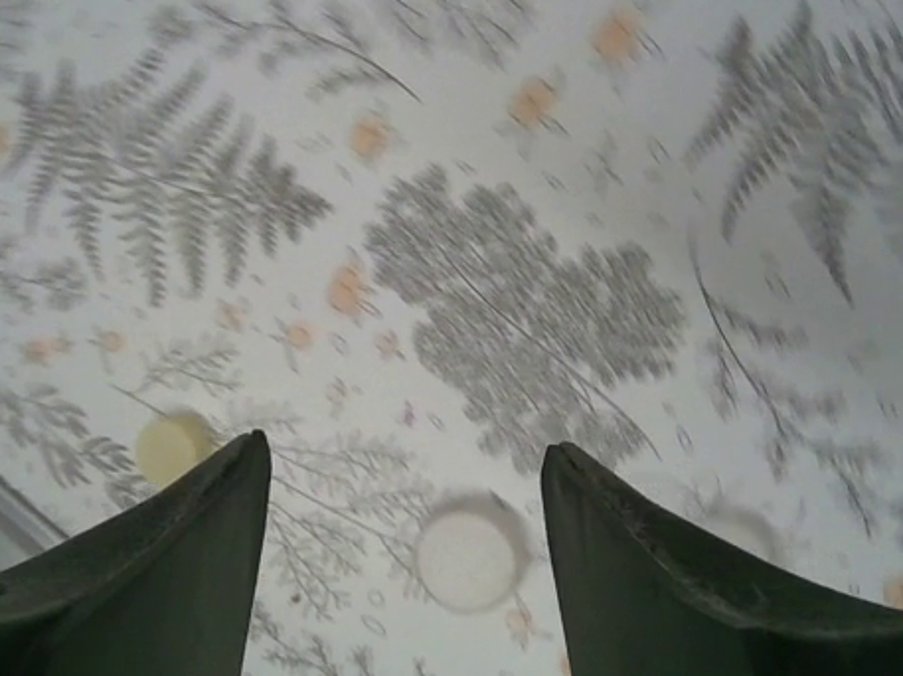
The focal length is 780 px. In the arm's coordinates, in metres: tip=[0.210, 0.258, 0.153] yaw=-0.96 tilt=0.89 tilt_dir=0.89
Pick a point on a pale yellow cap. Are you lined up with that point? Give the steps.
Pale yellow cap: pixel (174, 443)
Going straight down, the gripper lands at: (533, 395)
Gap right in the image ≈ -0.151 m
Gap up in the image ≈ -0.024 m
Image right, in the arm's axes = (cos(yaw), sin(yaw)) = (cos(-0.96), sin(-0.96)) = (0.574, -0.819)
Image up, in the arm's axes = (-sin(yaw), cos(yaw)) = (0.819, 0.574)
Move = gap right × image right + gap up × image up = -0.151 × (0.574, -0.819) + (-0.024) × (0.819, 0.574) = (-0.106, 0.110) m
Target = tip + move = (0.210, 0.258) + (-0.106, 0.110) = (0.104, 0.368) m
Distance to move = √((-0.106)² + 0.110²) = 0.153 m
Lined up (within 0.02 m)? 0.153 ≥ 0.02, so no
